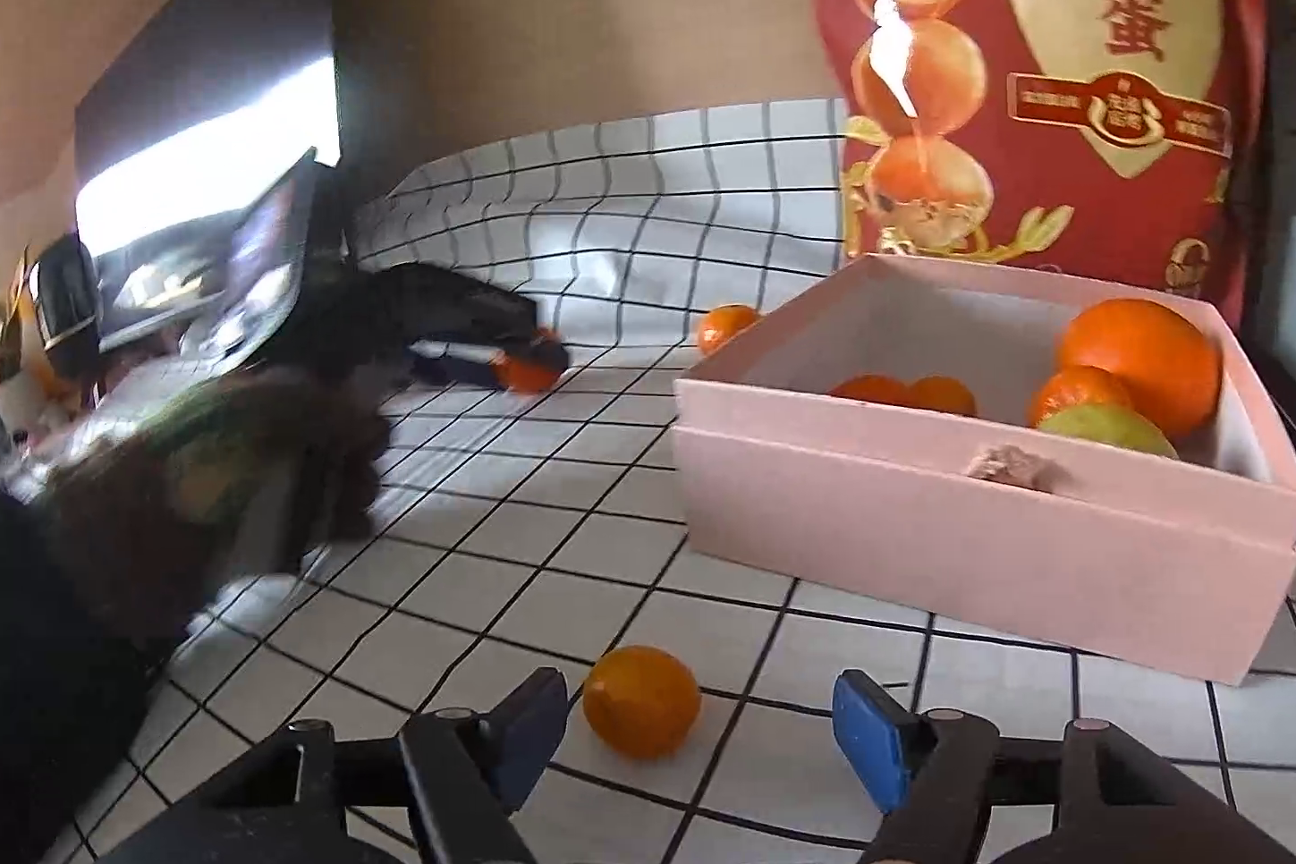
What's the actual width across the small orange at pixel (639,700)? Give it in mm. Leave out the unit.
30
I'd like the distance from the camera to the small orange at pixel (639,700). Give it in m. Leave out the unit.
0.160
